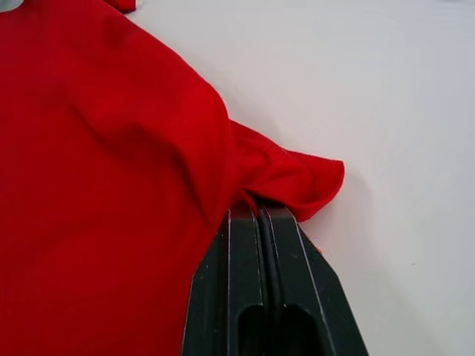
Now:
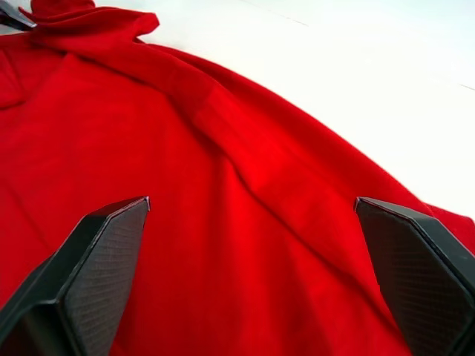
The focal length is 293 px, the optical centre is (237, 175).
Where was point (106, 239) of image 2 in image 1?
on the gripper
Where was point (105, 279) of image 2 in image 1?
on the gripper
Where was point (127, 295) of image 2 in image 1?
on the gripper
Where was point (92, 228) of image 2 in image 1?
on the gripper
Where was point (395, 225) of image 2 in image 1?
on the gripper
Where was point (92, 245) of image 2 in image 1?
on the gripper
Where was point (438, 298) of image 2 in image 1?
on the gripper
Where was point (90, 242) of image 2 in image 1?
on the gripper
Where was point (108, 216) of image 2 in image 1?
on the gripper
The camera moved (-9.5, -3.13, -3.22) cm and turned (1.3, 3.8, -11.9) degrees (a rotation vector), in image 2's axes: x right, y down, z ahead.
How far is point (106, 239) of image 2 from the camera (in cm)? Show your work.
Same point in image 1: it moves with the camera, so can't triangulate
Depth ~ 6.9 cm
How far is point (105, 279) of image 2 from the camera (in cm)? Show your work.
Same point in image 1: it moves with the camera, so can't triangulate
Depth ~ 6.8 cm
